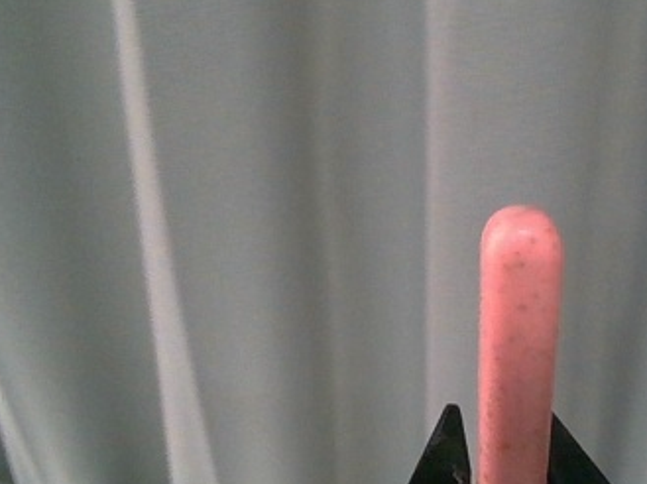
**Say the depth of the point at (162, 150). (in cm) Format: JSON**
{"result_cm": 42.7}

**Is the point at (480, 144) further back in the scene than the point at (126, 481)? Format: JSON**
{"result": false}

**Tell me how far into the scene the point at (10, 95) sits, measured from the camera. (in cm) Format: JSON**
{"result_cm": 48.3}

**The point at (294, 14) and the point at (81, 361): which of them is farther from the lens? Format: JSON**
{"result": "point at (81, 361)"}

**I want to know how far the point at (93, 353) is from the camera. (in cm) Format: JSON**
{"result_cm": 57.8}

